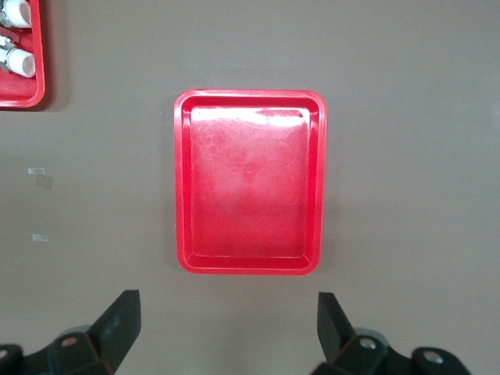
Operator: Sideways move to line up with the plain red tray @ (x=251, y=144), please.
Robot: Roughly 1.3 cm right for the plain red tray @ (x=251, y=144).
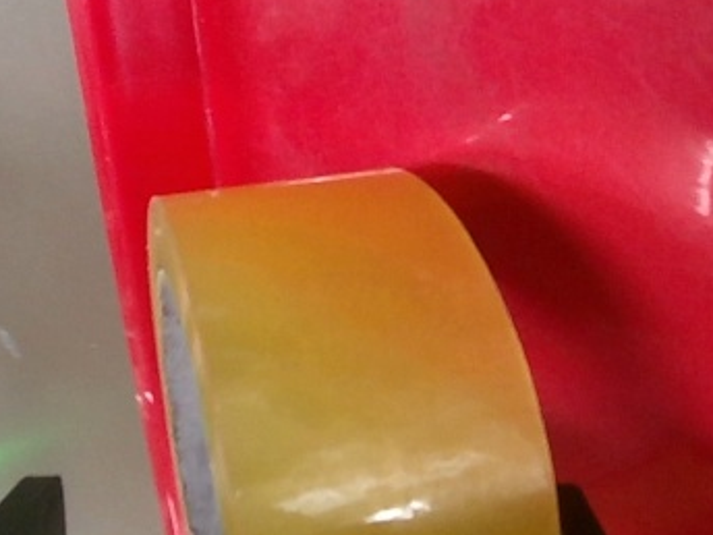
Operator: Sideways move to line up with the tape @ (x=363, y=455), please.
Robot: Roughly 1.1 cm right for the tape @ (x=363, y=455).
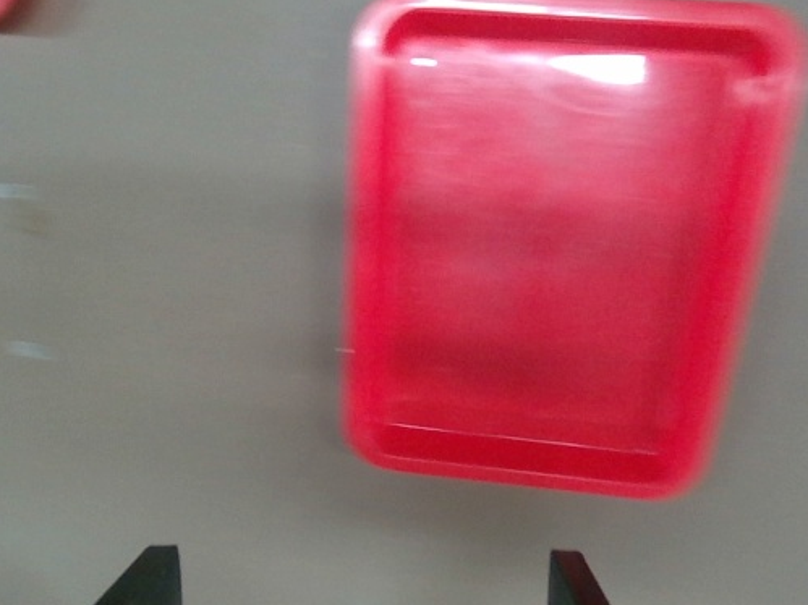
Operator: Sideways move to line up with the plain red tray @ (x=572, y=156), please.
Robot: Roughly 12.0 cm right for the plain red tray @ (x=572, y=156).
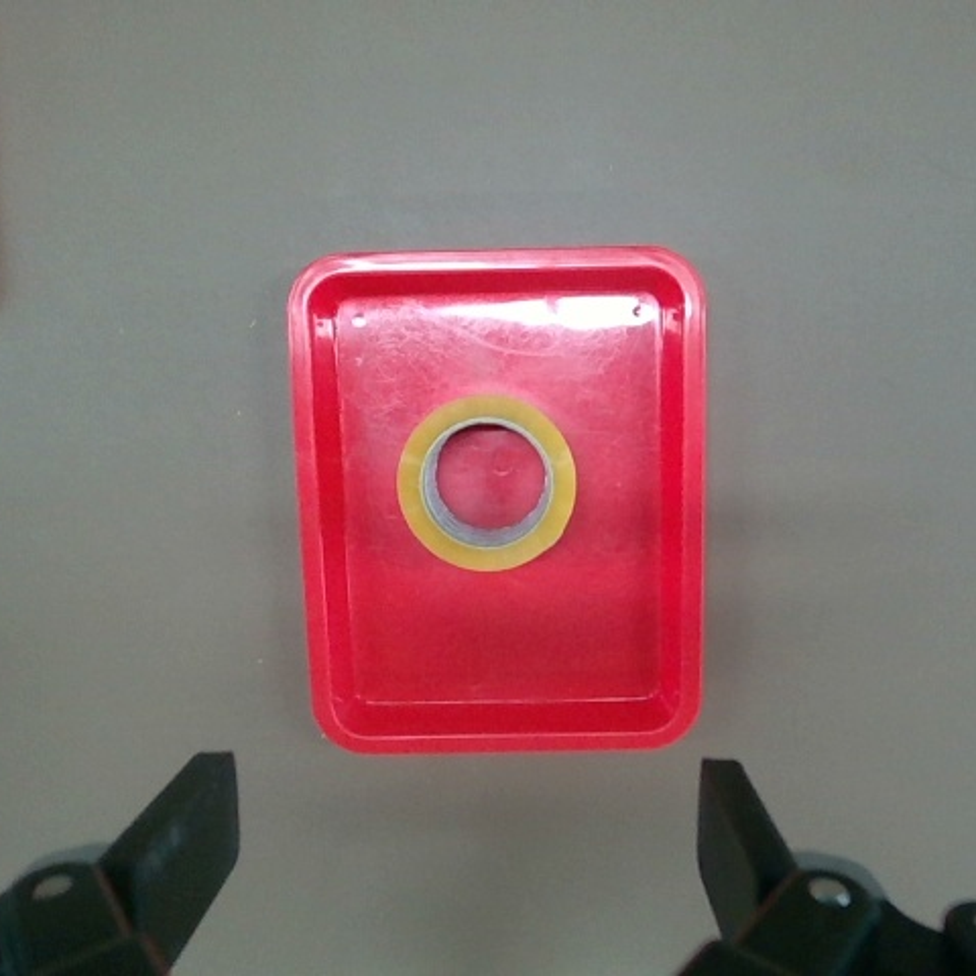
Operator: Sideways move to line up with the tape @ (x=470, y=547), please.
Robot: Roughly 2.2 cm left for the tape @ (x=470, y=547).
